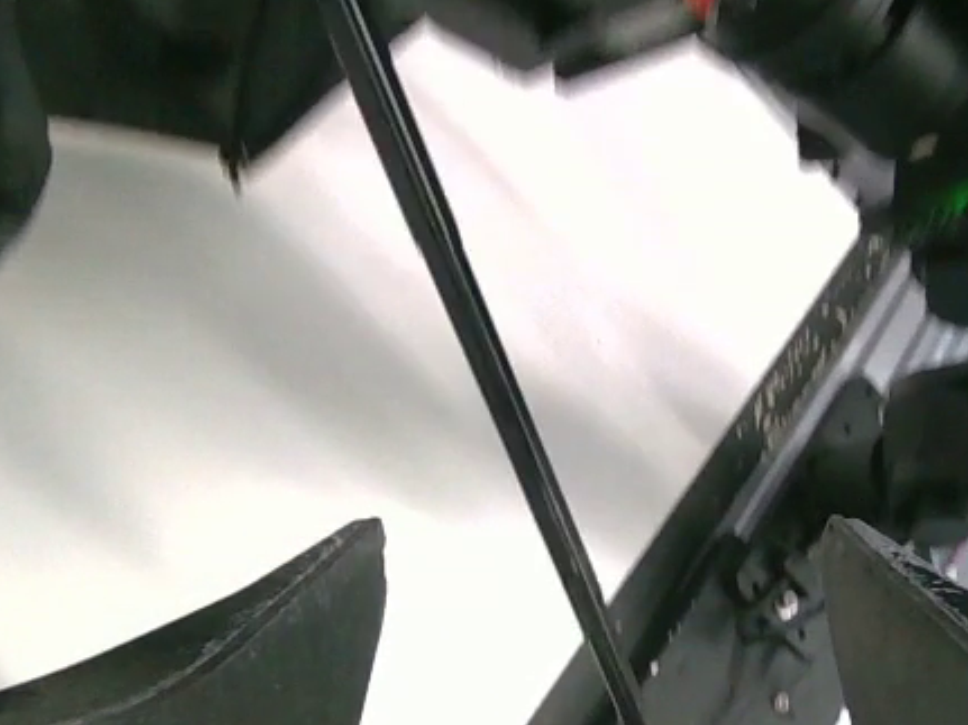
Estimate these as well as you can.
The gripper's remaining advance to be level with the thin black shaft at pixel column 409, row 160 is 1.8 in.
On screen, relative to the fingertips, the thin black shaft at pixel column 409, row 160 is higher.
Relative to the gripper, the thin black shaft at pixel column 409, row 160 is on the left.
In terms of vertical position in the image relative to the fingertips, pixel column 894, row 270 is further up.
